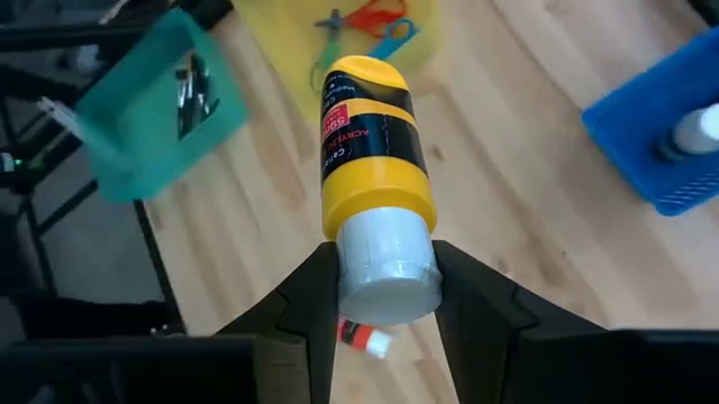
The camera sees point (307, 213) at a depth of 0.485 m.
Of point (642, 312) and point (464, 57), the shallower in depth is point (642, 312).
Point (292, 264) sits 0.487 m from the camera.
